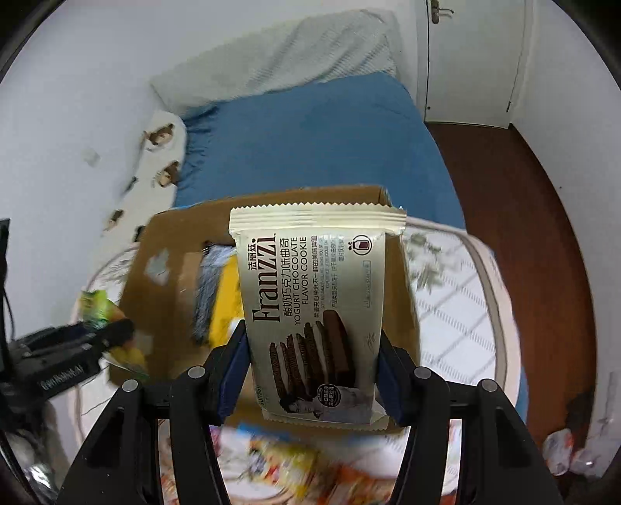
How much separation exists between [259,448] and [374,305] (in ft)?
0.915

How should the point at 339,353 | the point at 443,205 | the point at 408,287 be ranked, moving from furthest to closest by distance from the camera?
1. the point at 443,205
2. the point at 408,287
3. the point at 339,353

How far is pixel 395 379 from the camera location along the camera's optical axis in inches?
2.98

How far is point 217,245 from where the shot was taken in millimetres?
350

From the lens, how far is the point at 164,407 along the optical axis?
0.194ft

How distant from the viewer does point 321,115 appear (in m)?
0.957

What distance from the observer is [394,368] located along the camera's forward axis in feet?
0.266

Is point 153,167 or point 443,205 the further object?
point 153,167

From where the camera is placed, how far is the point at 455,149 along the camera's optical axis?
1.266 meters

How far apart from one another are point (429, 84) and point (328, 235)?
1.731 m

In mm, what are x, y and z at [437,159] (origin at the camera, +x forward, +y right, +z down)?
(760, 490, -387)

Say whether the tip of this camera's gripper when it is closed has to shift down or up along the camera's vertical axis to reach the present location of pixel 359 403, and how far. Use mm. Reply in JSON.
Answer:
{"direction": "down", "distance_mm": 29}

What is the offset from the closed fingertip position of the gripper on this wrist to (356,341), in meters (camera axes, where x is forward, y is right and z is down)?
(-0.036, 0.019, -0.004)

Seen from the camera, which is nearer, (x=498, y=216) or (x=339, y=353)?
(x=339, y=353)

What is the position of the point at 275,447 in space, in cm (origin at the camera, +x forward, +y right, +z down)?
(23.1, -4.0, 23.1)

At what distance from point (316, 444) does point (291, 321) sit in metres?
0.235

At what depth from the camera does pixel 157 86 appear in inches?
39.70

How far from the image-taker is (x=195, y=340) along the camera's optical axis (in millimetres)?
290

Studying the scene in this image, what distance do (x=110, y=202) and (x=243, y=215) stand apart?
1286mm

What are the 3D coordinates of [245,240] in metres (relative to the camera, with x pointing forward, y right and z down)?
(0.096, -0.026, -0.008)

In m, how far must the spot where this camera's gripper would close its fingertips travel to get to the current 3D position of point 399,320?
0.135

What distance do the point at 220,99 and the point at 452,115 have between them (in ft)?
5.391

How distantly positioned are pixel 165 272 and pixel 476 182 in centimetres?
157.0

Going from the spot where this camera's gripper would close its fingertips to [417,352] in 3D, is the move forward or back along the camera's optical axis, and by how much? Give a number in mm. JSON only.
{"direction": "forward", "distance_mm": 50}

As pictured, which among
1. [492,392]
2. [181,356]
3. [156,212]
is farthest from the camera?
[156,212]

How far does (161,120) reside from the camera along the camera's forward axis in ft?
3.350
